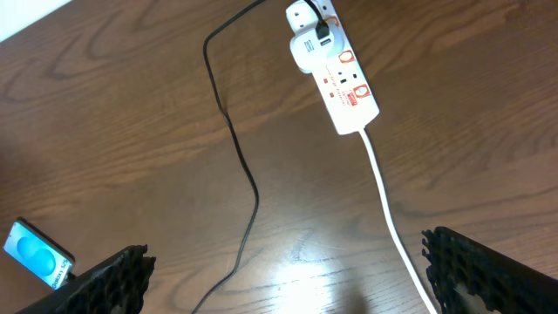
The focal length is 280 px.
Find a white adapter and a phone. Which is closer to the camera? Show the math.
White adapter: pixel (324, 56), depth ≈ 37.2 cm
Phone: pixel (30, 247), depth ≈ 52.4 cm
Comparison: 37.2 < 52.4
Closer: white adapter
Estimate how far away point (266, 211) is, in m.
0.447
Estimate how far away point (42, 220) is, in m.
0.530
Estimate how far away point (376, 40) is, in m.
0.413
